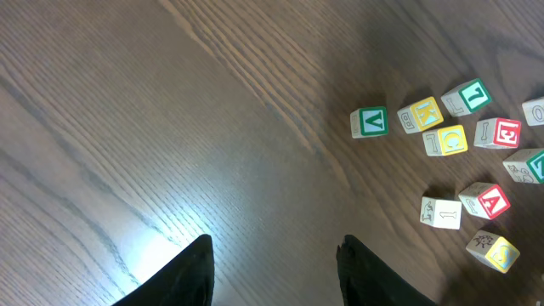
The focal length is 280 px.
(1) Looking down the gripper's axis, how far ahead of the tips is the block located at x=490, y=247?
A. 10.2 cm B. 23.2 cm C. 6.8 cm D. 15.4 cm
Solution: D. 15.4 cm
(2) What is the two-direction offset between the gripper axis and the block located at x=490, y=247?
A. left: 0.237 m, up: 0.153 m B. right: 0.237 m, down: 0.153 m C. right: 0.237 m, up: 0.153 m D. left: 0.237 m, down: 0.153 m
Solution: B. right: 0.237 m, down: 0.153 m
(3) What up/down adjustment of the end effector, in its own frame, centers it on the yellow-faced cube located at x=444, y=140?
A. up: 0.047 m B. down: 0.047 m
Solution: B. down: 0.047 m
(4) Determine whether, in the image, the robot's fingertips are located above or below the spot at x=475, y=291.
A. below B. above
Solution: B. above
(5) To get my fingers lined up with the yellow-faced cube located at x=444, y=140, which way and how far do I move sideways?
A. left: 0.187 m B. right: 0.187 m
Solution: B. right: 0.187 m
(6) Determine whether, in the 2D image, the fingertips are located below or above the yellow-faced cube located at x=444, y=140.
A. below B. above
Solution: A. below
